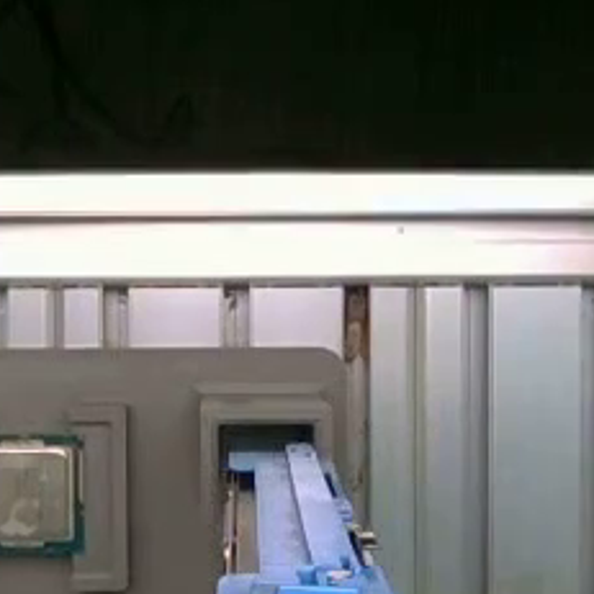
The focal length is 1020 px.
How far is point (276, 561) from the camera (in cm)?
16.9
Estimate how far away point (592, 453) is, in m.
0.34
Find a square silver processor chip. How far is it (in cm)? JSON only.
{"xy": [24, 477], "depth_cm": 31.6}
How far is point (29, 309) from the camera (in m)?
0.34
